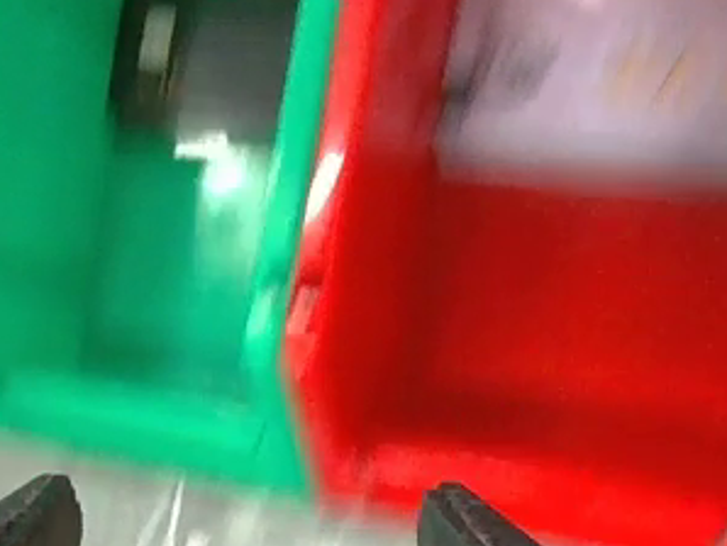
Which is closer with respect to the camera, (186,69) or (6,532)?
(6,532)

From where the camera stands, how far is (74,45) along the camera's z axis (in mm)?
319

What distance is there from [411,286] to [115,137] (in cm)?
12.5

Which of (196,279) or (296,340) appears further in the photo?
(196,279)

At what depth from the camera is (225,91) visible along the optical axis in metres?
0.324

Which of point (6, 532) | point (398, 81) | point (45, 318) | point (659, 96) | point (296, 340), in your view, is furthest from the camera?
point (45, 318)

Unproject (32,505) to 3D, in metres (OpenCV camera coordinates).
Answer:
(-0.046, 0.032, 0.126)

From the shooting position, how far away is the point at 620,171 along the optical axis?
0.958 ft

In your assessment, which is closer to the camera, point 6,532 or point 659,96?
point 6,532

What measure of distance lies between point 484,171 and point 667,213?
0.055 meters

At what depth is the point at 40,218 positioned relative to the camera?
31.3 cm

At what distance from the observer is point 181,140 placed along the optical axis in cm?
33.1

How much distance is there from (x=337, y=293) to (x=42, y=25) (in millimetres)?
140

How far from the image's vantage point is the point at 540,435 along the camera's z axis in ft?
0.927

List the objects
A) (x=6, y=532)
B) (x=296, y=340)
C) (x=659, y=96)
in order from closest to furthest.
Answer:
(x=6, y=532) < (x=296, y=340) < (x=659, y=96)

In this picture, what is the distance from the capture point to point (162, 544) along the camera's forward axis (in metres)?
0.319

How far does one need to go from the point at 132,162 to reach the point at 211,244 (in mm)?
44

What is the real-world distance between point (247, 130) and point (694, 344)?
0.154 m

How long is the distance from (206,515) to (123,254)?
97mm

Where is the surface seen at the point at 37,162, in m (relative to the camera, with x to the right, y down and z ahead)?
(-0.106, -0.036, 0.309)

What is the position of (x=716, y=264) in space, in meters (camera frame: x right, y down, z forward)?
(0.099, -0.002, 0.280)

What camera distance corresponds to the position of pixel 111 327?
0.336 m

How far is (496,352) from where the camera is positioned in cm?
29.5
